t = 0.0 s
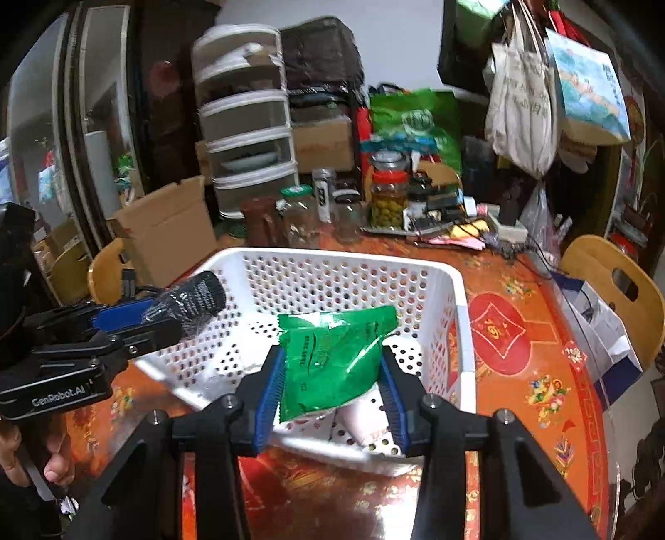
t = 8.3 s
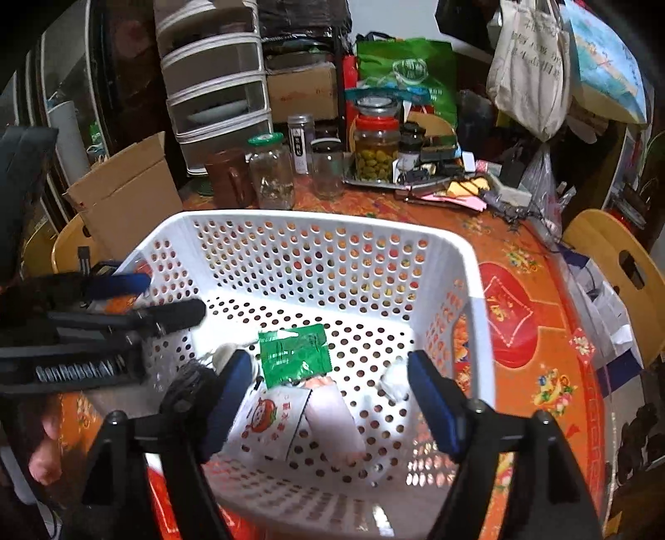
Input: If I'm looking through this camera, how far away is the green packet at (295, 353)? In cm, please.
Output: approx. 23 cm
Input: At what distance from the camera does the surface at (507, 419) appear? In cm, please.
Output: approx. 6 cm
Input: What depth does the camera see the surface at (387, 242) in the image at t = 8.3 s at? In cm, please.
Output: approx. 21 cm
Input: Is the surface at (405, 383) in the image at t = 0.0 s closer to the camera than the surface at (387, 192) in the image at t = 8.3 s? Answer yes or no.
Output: yes
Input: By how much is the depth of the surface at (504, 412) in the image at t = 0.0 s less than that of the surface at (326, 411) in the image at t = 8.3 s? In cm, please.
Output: 12 cm
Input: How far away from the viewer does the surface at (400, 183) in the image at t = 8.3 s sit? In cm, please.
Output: approx. 47 cm
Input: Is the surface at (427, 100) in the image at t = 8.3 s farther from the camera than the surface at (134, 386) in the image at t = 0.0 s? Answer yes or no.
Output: yes
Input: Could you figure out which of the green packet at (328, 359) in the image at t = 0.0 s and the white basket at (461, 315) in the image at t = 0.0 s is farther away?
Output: the white basket
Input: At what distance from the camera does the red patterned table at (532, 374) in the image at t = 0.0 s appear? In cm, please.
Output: approx. 25 cm
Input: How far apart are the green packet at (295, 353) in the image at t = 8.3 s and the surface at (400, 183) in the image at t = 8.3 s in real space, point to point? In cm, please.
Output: approx. 39 cm
